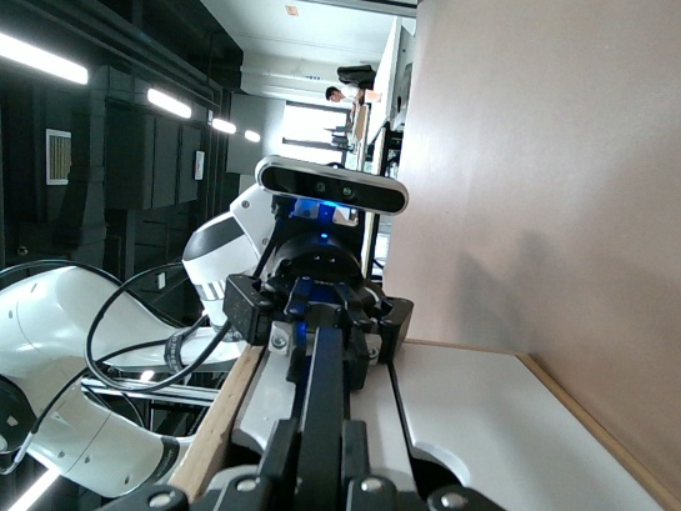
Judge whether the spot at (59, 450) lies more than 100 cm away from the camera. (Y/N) N
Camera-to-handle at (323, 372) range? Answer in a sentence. The handle at (323, 372) sits about 18.5 cm away.
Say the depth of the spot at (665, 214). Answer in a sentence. I'd estimate 23.3 cm.
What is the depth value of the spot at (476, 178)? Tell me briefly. About 58.5 cm from the camera.
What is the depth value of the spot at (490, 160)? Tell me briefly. Roughly 53.5 cm.
